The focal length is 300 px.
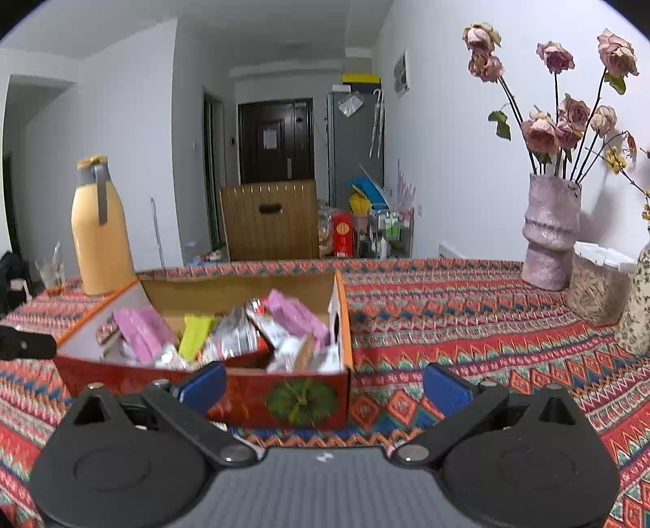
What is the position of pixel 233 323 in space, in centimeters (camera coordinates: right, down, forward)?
(-9.4, 3.1, 29.9)

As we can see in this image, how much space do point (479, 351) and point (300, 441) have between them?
0.249 m

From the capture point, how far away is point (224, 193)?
43.63 inches

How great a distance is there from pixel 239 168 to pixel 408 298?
4.638 meters

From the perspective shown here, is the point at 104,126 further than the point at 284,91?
No

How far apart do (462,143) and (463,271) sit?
862mm

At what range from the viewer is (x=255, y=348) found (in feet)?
0.869

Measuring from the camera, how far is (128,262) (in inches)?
23.35

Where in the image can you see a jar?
(597, 284)

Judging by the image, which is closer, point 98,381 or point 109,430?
point 109,430

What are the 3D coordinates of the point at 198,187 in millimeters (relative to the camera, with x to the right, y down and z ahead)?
(-1425, -1194, 3034)

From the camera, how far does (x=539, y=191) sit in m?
0.471

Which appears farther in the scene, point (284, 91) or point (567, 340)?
point (284, 91)

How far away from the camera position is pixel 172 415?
0.068 metres

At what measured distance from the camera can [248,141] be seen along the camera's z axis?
167.74 inches

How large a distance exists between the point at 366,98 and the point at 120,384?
10.323 ft

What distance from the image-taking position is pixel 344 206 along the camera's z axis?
9.797 ft

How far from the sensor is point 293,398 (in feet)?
0.749
